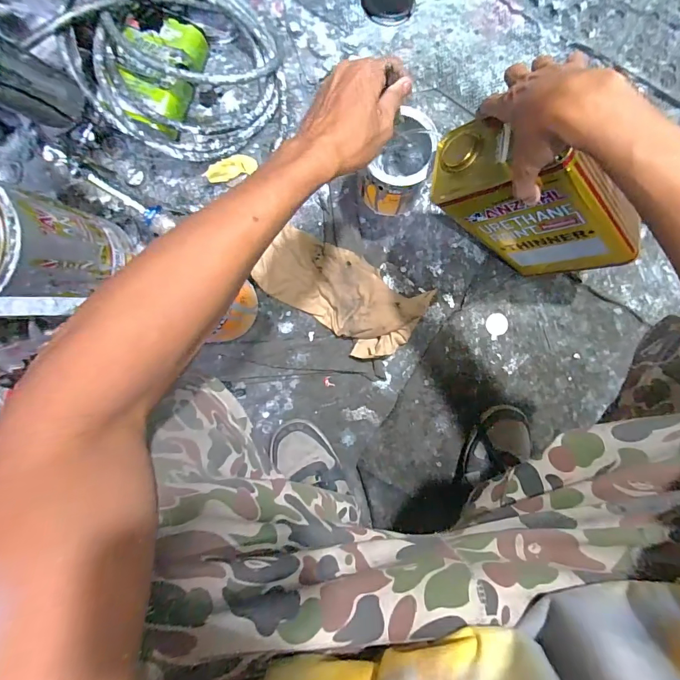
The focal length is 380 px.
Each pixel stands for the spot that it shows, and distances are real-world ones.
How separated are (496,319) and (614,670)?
489 millimetres

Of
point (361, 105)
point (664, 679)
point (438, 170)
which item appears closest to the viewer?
point (664, 679)

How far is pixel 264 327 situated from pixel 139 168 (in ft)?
1.119

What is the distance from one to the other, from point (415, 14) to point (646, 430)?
736mm

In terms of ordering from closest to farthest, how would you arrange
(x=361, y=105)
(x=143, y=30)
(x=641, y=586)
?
(x=641, y=586) < (x=361, y=105) < (x=143, y=30)

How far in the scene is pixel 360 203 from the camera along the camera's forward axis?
0.616 metres

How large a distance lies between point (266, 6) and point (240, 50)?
0.095m

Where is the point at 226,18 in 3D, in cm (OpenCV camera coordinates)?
(-19.0, -54.5, 61.6)

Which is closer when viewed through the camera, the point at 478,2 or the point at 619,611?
the point at 619,611

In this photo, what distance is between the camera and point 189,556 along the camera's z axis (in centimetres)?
22.0

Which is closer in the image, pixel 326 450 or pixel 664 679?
pixel 664 679

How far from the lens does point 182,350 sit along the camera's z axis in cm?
23.5

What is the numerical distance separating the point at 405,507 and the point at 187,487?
0.466 metres

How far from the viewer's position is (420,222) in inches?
24.37

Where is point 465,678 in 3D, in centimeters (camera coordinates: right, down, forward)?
(7.0, 18.4, 21.7)

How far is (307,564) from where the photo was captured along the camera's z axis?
0.254 metres

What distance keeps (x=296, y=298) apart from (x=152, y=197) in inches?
11.64

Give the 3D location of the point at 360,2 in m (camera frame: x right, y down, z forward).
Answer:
(0.036, -0.592, 0.618)

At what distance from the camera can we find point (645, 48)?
59.6cm

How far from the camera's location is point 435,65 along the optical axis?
61.1 centimetres

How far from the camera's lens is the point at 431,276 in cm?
62.1

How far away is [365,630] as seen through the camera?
0.233 metres

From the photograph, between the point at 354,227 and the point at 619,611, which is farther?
the point at 354,227
